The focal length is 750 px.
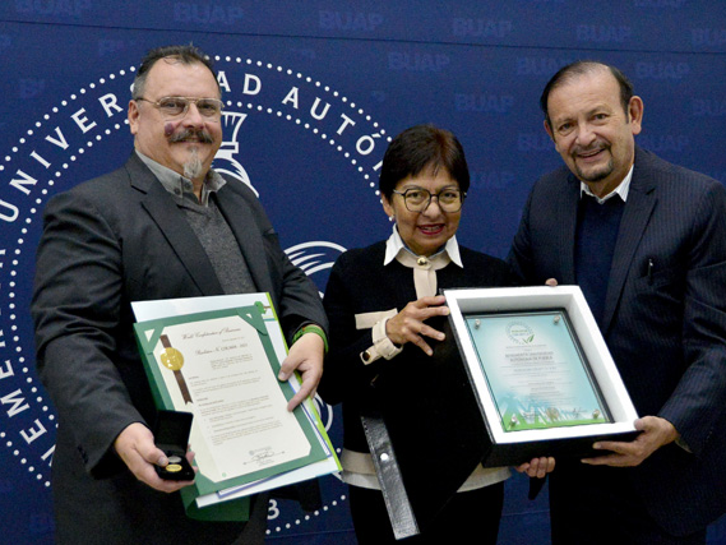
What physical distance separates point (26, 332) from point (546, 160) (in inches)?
82.2

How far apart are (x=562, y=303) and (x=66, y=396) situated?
113 cm

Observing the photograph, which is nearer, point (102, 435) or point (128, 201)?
point (102, 435)

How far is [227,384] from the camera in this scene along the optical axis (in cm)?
155

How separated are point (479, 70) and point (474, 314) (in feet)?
5.09

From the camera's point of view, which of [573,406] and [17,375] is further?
[17,375]

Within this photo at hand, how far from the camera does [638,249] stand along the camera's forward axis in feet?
6.12

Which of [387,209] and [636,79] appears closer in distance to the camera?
[387,209]

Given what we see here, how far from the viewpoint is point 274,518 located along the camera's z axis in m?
2.80

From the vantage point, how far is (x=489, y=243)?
9.93 feet

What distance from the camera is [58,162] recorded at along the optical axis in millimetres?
2584

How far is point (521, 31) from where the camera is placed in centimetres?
302

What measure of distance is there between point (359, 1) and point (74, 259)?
5.78 feet

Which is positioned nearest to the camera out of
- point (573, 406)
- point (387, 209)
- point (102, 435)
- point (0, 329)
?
point (102, 435)

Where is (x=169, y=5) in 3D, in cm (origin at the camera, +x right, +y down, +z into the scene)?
(-70, -96, 268)

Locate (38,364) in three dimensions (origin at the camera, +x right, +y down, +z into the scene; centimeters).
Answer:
(-67, 19, 154)

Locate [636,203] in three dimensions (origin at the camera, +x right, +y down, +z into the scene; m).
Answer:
(0.70, -0.18, 1.92)

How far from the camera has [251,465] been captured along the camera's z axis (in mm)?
1490

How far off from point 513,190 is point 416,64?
0.64 metres

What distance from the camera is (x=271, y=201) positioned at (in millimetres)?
2799

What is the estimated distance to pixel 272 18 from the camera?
9.06 feet

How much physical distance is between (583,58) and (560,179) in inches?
45.9

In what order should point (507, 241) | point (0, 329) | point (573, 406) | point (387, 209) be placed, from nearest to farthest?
point (573, 406), point (387, 209), point (0, 329), point (507, 241)
